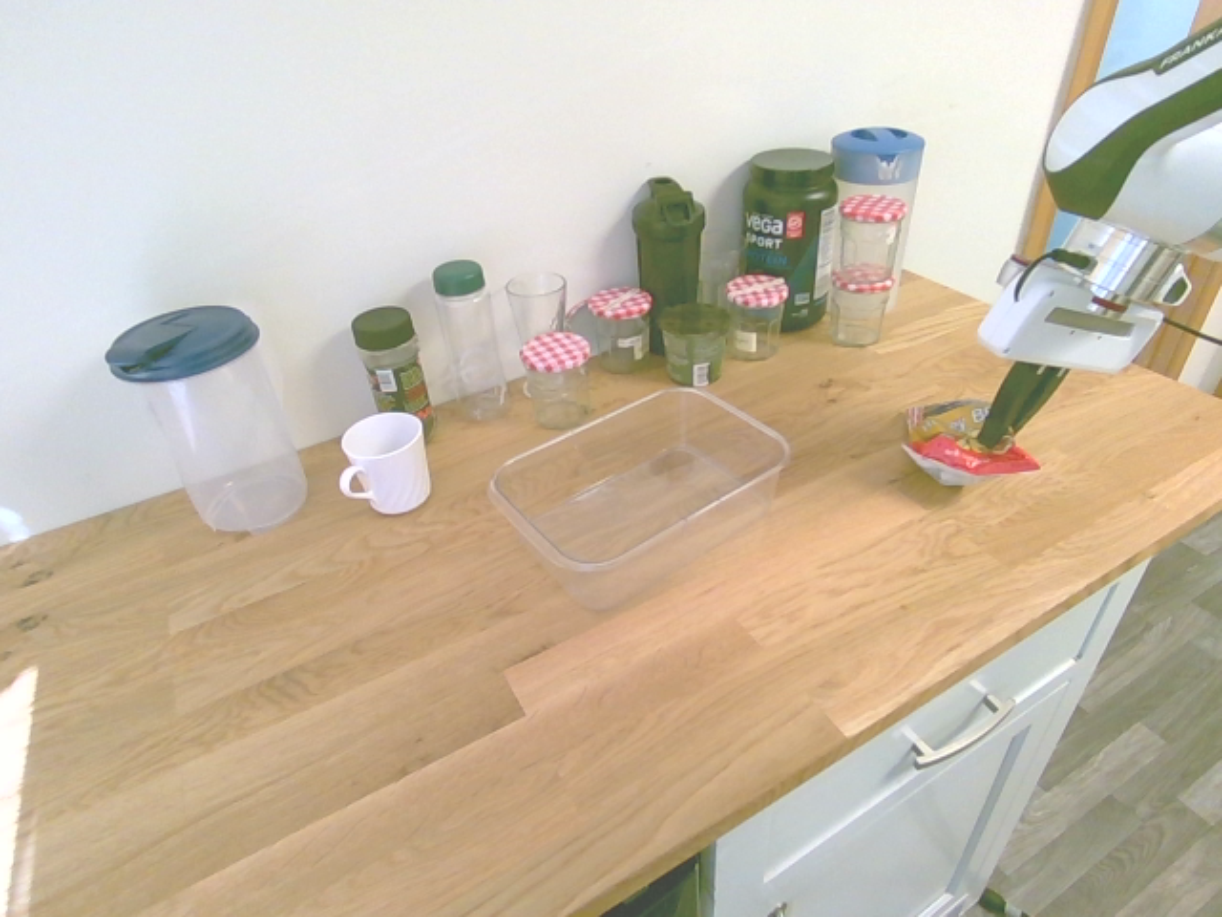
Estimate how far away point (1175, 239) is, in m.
0.551
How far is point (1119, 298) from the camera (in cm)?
65.1
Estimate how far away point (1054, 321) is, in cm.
65.4
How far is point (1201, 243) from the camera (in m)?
0.544
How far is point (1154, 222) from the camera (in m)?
0.541
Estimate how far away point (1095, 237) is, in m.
0.639
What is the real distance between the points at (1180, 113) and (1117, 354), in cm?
31.2
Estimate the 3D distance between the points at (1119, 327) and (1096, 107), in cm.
25.2
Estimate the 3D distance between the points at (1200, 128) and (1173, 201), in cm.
7.0
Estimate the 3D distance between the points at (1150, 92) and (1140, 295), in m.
0.206
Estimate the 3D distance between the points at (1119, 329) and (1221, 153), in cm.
22.3
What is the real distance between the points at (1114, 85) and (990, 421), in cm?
31.4
